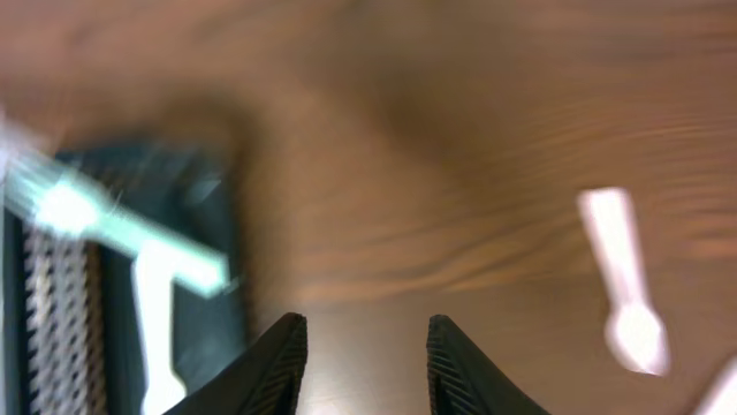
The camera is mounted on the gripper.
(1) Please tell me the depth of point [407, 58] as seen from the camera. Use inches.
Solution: Approximately 13.3 inches.
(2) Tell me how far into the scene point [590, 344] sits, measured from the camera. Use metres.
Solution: It's roughly 0.322 metres from the lens.
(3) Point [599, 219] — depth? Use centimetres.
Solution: It's roughly 33.3 centimetres from the lens.
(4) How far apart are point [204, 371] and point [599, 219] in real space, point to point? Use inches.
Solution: I get 14.2 inches.
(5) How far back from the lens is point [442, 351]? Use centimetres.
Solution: Around 7.9 centimetres.
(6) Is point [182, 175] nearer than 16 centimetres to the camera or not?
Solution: Nope.
